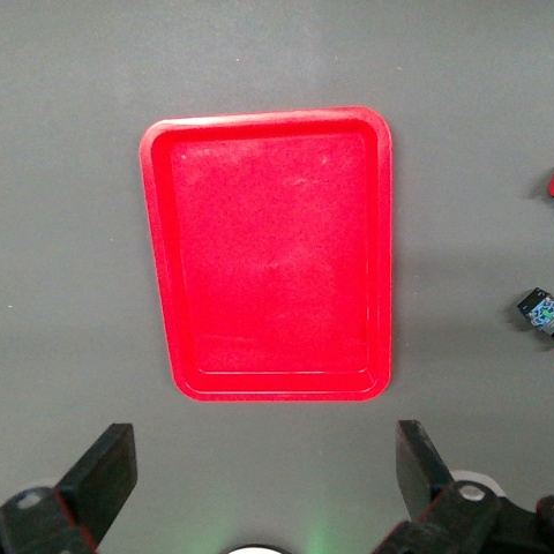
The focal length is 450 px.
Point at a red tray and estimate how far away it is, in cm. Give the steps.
Pixel: (270, 204)
Opposite edges: (265, 113), (265, 399)
Apparent size = 399 - 113 = 286 px
Actual size: about 33.0 cm
Distance from the camera = focal length * actual size / apparent size = 450 * 33.0 / 286 = 51.9 cm
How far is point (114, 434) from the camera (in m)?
0.139
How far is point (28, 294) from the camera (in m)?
0.562
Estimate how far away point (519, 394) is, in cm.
55.0
